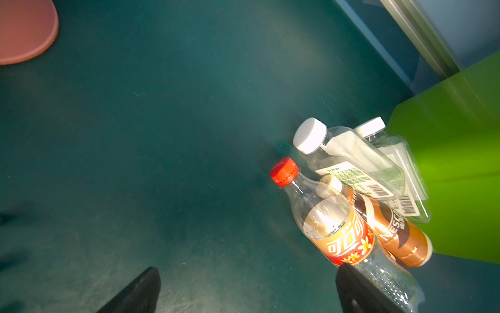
- Claim one: the white cap at <310, 136> sits left of the orange-brown bottle at <401, 238>. Claim two: the white cap at <310, 136> sits right of the orange-brown bottle at <401, 238>. Which claim is false, the second claim or the first claim?
1. the first claim
2. the second claim
- 2.
- If this photo were flipped top-to-bottom, which side of the orange-brown bottle at <401, 238> would the white cap at <310, 136> be on: right or left?
1. left
2. right
- 1.
- Suppose you tipped the photo onto its side so its top edge faced right. Which of the orange-brown bottle at <401, 238> or the white cap at <310, 136> would sit nearer the right edge?
1. the white cap
2. the orange-brown bottle
- 1.
- Which side of the photo, top or bottom, should a crop start from so that the orange-brown bottle at <401, 238> disappears before the white cap at <310, 136>?
1. top
2. bottom
- 2.
